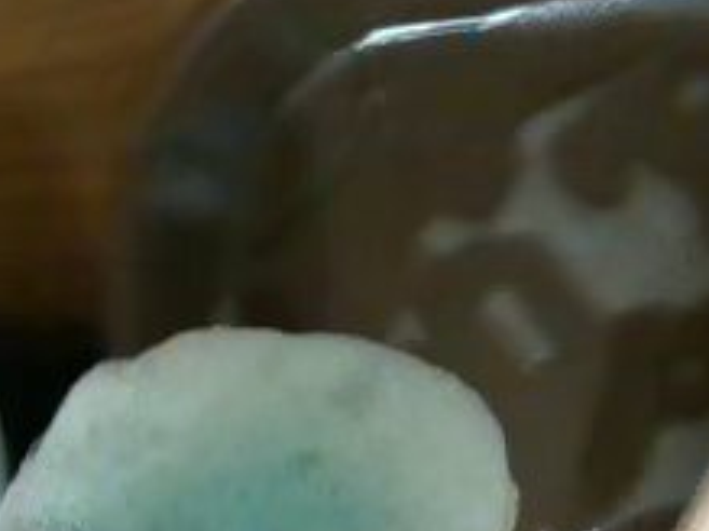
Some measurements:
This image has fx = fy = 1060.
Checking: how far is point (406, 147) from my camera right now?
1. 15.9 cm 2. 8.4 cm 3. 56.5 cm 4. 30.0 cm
1
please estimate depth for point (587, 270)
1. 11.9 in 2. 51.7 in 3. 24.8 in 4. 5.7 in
4
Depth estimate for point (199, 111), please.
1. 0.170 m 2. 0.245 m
1
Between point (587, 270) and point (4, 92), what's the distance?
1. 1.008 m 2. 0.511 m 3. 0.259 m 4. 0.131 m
4
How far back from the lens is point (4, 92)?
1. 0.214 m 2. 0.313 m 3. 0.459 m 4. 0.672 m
1
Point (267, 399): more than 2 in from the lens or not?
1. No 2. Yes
2
